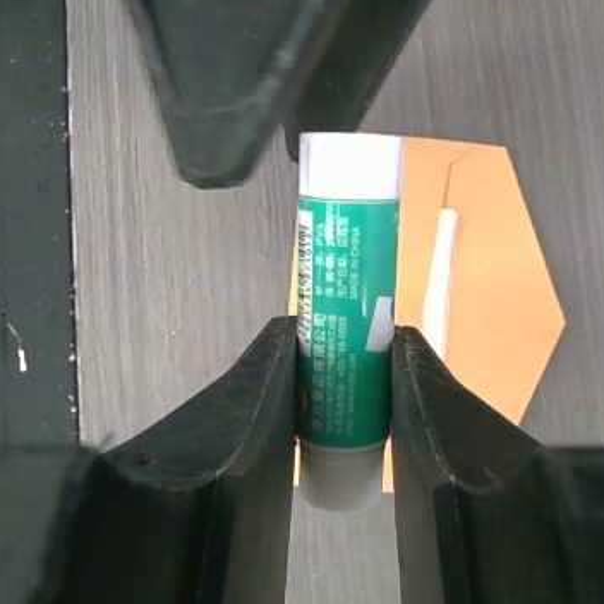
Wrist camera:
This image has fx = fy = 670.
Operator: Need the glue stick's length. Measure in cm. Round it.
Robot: approx. 7 centimetres
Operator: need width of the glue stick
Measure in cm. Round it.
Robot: approx. 2 centimetres
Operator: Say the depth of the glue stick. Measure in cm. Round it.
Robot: approx. 12 centimetres
